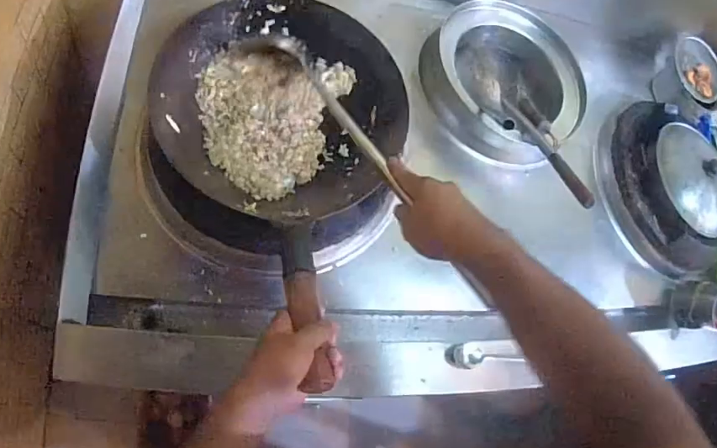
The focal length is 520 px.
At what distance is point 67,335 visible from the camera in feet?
1.87

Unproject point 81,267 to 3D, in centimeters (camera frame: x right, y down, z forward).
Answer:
(-35.8, 5.9, 60.4)

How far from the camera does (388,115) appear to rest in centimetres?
71.2

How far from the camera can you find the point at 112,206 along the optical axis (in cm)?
66.3

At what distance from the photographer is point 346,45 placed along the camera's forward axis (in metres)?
0.75

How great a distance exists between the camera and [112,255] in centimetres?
63.8

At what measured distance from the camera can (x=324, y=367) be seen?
0.50 metres

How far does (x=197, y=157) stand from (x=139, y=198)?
0.12 meters

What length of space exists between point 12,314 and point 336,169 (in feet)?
2.34

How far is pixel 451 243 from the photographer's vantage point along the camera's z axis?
463 mm

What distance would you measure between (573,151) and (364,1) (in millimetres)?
486

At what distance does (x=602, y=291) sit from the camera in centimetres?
84.2

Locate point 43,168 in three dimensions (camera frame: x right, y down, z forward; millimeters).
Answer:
(-700, -124, 1000)

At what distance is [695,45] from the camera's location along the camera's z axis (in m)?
0.95

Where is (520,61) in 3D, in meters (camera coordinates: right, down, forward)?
(0.322, -0.314, 0.946)
